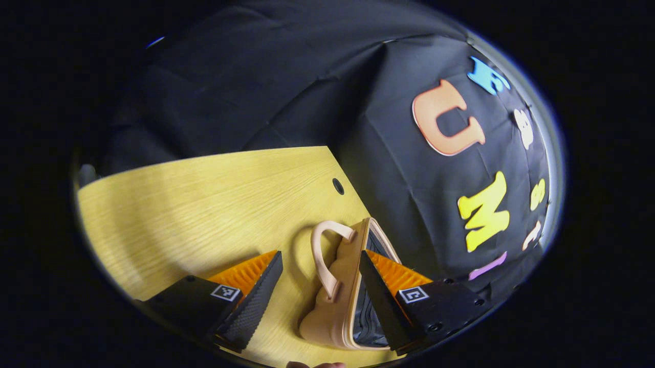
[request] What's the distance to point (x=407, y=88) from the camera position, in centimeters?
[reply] ~39.0 cm
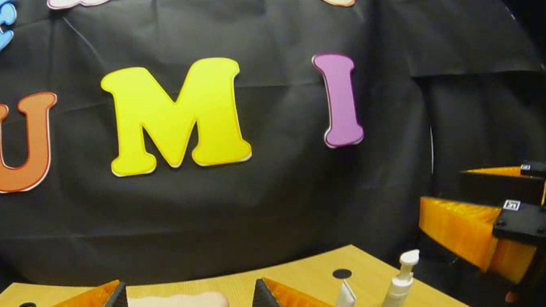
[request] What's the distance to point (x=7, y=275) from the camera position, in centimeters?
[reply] ~34.2 cm
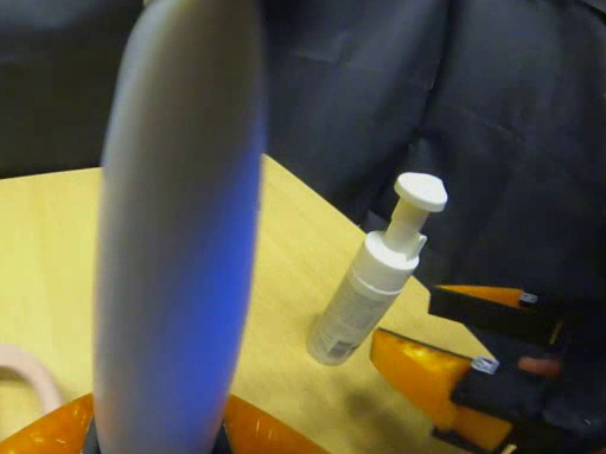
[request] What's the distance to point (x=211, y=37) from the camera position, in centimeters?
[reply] ~5.4 cm
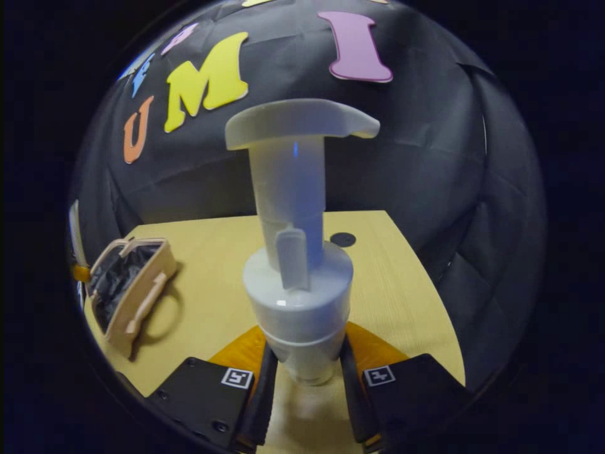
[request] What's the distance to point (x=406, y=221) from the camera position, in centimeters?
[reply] ~63.4 cm
